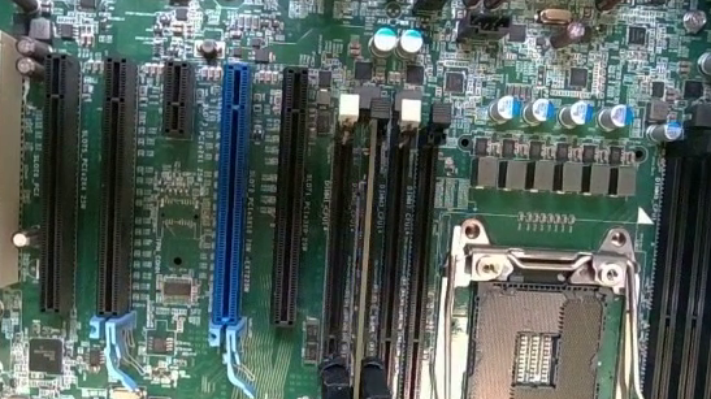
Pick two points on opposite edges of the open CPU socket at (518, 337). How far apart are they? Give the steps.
Physical size ≈ 7.5 cm
Opposite edges: (440, 333), (637, 345)
Apparent size = √((637 − 440)² + (345 − 333)²) = 197 px
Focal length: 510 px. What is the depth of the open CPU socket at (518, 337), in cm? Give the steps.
Distance = focal length × physical size ÷ apparent size = 510 × 7.5 ÷ 197 = 19.4 cm
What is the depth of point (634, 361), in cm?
18.9
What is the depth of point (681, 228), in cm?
19.0
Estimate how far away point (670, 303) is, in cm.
19.2
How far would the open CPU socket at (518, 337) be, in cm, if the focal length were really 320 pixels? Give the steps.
Distance = focal length × physical size ÷ apparent size = 320 × 7.5 ÷ 197 = 12.2 cm
